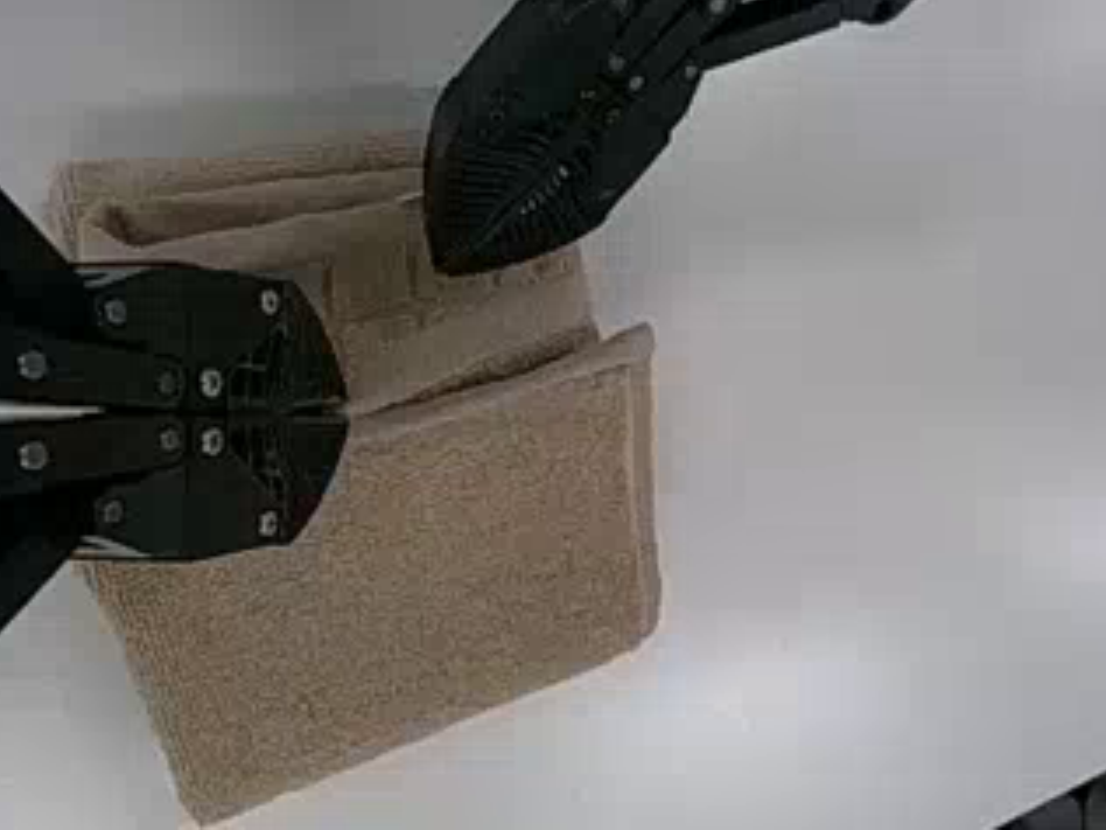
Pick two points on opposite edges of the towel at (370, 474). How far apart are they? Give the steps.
Real size ~ 22.1 cm
Edge pixels: (337, 142), (397, 744)
Size in pixels = sqrt((397 - 337)**2 + (744 - 142)**2) = 605 px
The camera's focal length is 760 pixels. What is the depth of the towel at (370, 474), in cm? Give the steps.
Distance from the camera = focal length * real size / size in pixels = 760 * 22.1 / 605 = 27.8 cm
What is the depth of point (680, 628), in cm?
36.4
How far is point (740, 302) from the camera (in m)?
0.35
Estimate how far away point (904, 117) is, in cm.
38.1
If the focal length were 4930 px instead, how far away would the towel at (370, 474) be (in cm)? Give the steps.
Distance from the camera = focal length * real size / size in pixels = 4930 * 22.1 / 605 = 180.1 cm
